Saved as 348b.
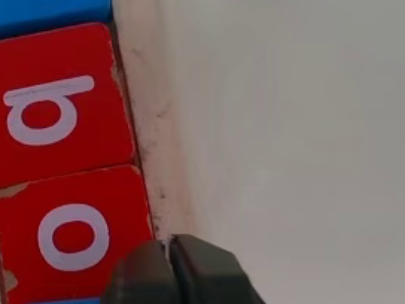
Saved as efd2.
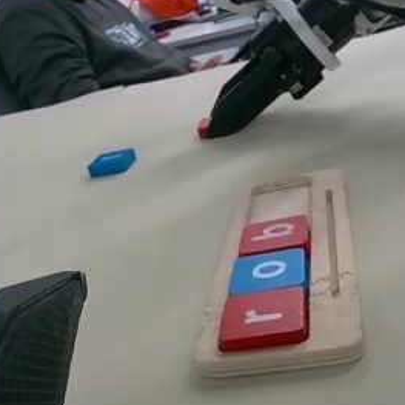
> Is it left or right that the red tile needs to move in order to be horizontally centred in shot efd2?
Left
